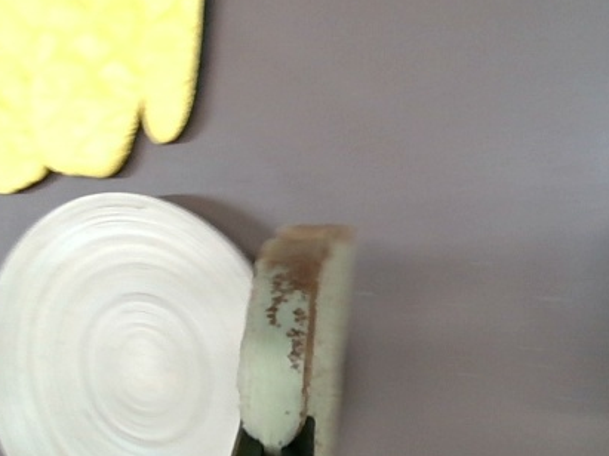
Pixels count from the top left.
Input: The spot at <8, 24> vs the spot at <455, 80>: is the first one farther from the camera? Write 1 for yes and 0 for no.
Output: 1
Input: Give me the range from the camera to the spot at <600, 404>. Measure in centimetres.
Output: I'd say 37.4 cm.
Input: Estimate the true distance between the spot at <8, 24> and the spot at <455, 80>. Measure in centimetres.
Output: It's about 40.9 cm.
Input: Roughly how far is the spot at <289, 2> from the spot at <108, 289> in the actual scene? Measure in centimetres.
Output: Around 28.2 cm, point to point.
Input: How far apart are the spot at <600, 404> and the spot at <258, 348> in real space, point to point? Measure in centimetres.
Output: ~32.5 cm
